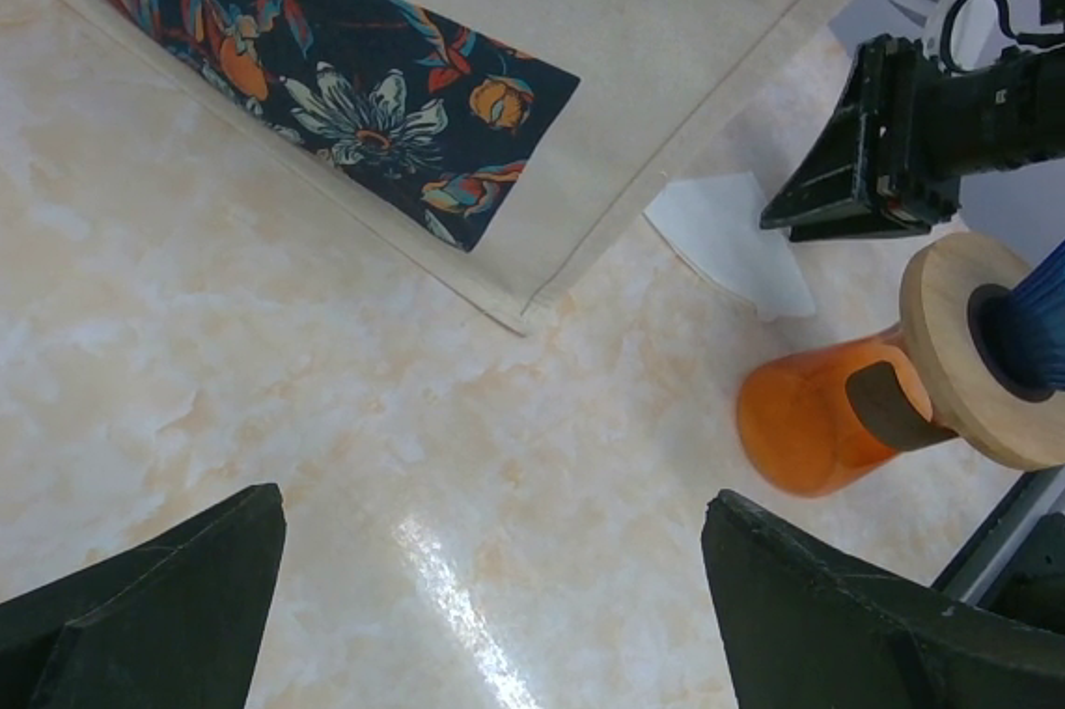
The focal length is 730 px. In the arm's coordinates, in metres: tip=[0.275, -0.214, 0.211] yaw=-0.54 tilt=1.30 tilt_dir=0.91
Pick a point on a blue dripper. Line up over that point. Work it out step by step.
Blue dripper: at (1026, 319)
Spot straight below the gripper: (317, 624)
Error right in the image ≈ 0.277 m
Error up in the image ≈ 0.127 m
Image right, in the arm's axes = (cos(yaw), sin(yaw)) = (cos(-0.54), sin(-0.54)) = (0.858, -0.514)
Image up, in the arm's axes = (-sin(yaw), cos(yaw)) = (0.514, 0.858)
Move = error right * image right + error up * image up = 0.277 * (0.858, -0.514) + 0.127 * (0.514, 0.858) = (0.303, -0.033) m
Target = tip + move = (0.275, -0.214) + (0.303, -0.033) = (0.578, -0.247) m
Length of the move = sqrt(0.303^2 + (-0.033)^2) = 0.305 m
Lined up before moving (within 0.02 m)? 0.305 >= 0.02, so no
